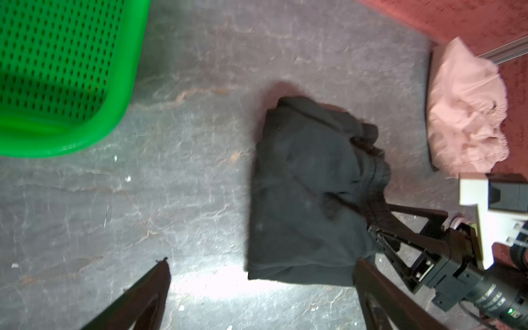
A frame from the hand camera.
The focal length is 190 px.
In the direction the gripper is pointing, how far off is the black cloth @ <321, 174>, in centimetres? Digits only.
17.4
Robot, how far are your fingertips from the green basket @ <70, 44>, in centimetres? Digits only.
32.9
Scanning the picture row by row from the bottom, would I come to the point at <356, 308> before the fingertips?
yes
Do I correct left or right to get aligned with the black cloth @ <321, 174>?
right
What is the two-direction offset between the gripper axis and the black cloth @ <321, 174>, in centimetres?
right: 9.0 and down: 4.8
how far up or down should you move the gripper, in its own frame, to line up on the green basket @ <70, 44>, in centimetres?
up: 10.9
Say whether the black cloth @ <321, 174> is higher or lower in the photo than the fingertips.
higher
